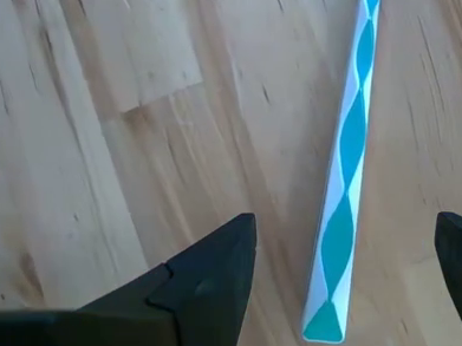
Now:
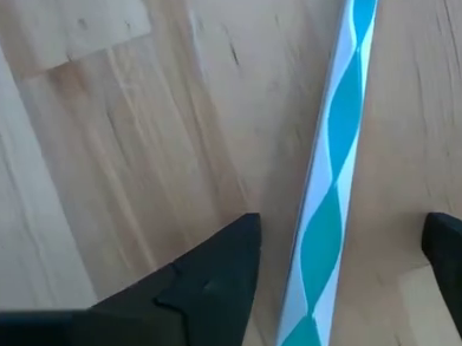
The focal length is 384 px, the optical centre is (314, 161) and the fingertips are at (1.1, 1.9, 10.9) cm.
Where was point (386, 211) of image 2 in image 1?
[392, 217]
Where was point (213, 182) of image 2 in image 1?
[249, 194]
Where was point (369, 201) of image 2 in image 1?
[378, 209]
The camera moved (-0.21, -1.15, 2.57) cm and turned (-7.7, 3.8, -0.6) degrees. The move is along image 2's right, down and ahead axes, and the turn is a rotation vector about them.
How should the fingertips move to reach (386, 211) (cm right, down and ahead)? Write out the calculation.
Match in image 1: (392, 217)
Lens distortion: small
With the camera's turn undone = (392, 217) rotated by (7.7, -3.8, 0.6) degrees = (365, 165)
Shift in y = 165 − 211 = -46 px
Pixels from centre = 165 − 161 = 4 px
Depth = (focal length × move down − pixels from centre × move ahead) ÷ shift = (384 × (-1.15) − 4 × 2.57) ÷ (-46) = (-441.6 − 10.28) ÷ (-46) = -451.88 ÷ (-46) = 9.8 cm
Right of the camera = (x − centre x) × depth ÷ focal length = (386 − 314) × 9.8 ÷ 384 = 1.8 cm
Down from the camera = (y − centre y) × depth ÷ focal length = (211 − 161) × 9.8 ÷ 384 = 1.3 cm
From the fingertips = (right, down, depth) − fingertips = (1.8, 1.3, 9.8) − (1.1, 1.9, 10.9) = (0.7, -0.6, -1.1) cm
Between the fingers? yes
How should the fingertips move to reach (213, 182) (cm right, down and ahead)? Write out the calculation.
Match in image 1: (249, 194)
Lens distortion: small
With the camera's turn undone = (249, 194) rotated by (7.7, -3.8, 0.6) degrees = (223, 142)
Shift in y = 142 − 182 = -40 px
Pixels from centre = 142 − 161 = -19 px
Depth = (focal length × move down − pixels from centre × move ahead) ÷ shift = (384 × (-1.15) − (-19) × 2.57) ÷ (-40) = (-441.6 − (-48.83)) ÷ (-40) = -392.77 ÷ (-40) = 9.8 cm
Right of the camera = (x − centre x) × depth ÷ focal length = (213 − 314) × 9.8 ÷ 384 = -2.6 cm
Down from the camera = (y − centre y) × depth ÷ focal length = (182 − 161) × 9.8 ÷ 384 = 0.5 cm
From the fingertips = (right, down, depth) − fingertips = (-2.6, 0.5, 9.8) − (1.1, 1.9, 10.9) = (-3.7, -1.4, -1.1) cm
Between the fingers? maybe
